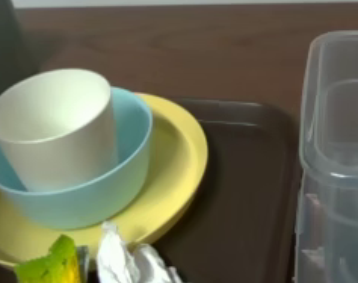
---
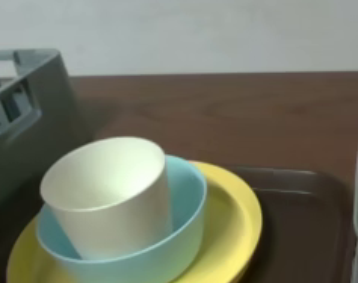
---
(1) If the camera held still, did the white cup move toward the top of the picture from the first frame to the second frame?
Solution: No
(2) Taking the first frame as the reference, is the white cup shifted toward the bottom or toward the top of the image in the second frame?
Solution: Toward the bottom
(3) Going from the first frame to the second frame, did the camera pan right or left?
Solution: Left
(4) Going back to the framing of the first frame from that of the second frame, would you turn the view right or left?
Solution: Right
